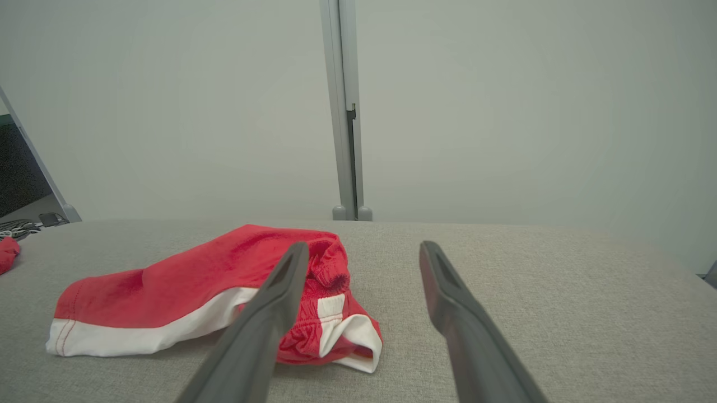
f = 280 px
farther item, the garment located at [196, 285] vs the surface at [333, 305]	The garment located at [196, 285]
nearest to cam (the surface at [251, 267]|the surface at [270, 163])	The surface at [251, 267]
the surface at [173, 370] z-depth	218 mm
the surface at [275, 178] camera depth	770 mm
